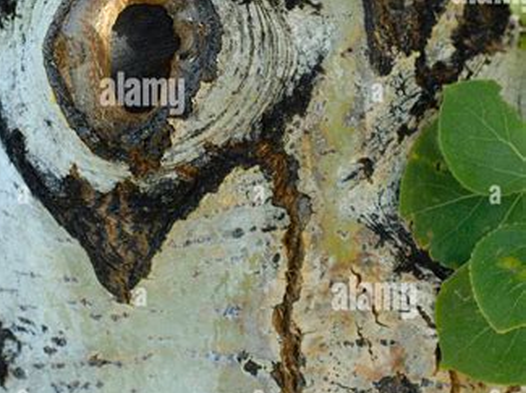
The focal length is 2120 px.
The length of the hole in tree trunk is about four centimetres.
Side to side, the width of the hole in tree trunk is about two centimetres.
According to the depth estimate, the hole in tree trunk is seventy-seven centimetres from the camera.
